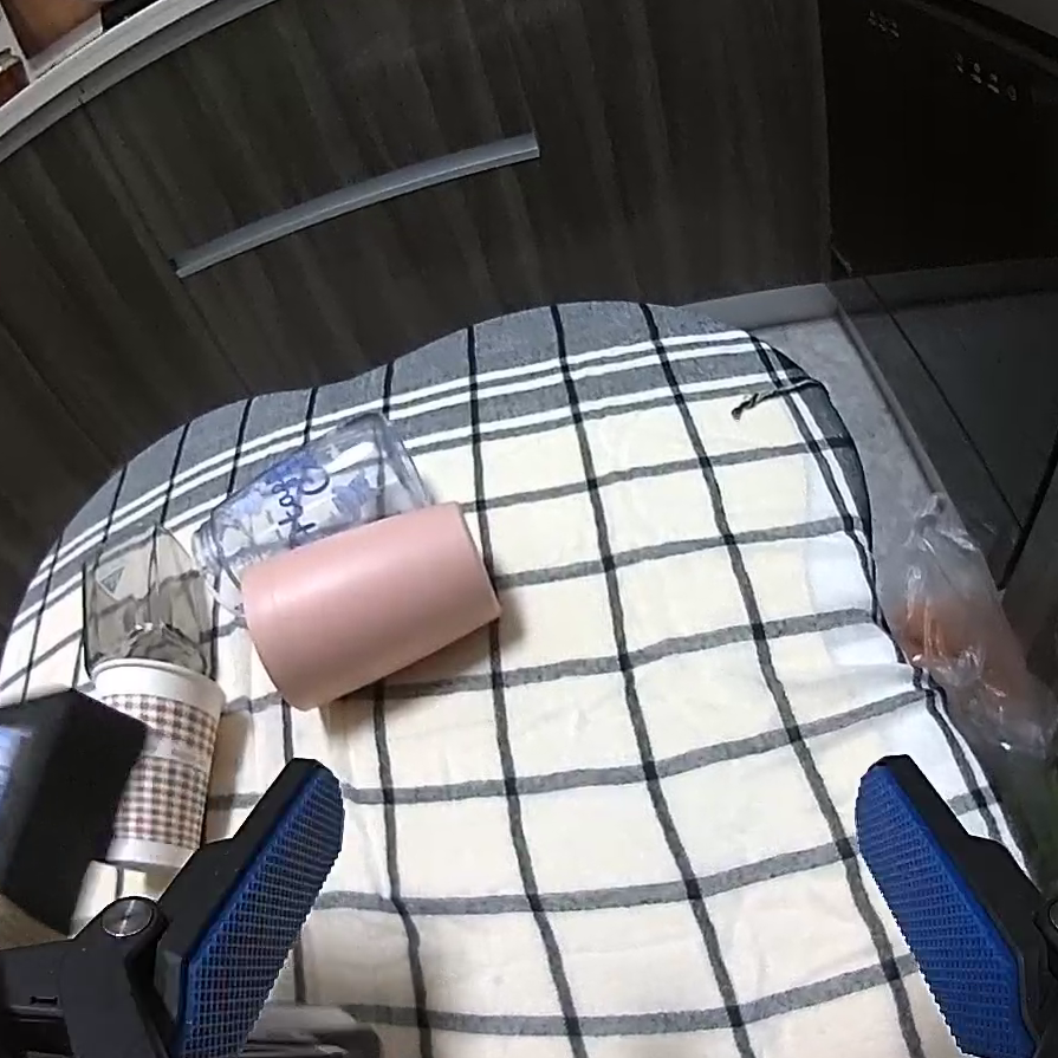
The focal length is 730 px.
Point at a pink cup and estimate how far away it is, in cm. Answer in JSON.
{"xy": [341, 612], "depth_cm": 30.1}
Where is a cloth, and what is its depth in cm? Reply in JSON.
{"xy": [669, 1050], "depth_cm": 22.4}
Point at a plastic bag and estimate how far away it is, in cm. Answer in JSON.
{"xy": [952, 629], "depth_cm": 66.2}
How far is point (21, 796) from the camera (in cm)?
11.0
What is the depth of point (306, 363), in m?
1.136
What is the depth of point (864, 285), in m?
0.936
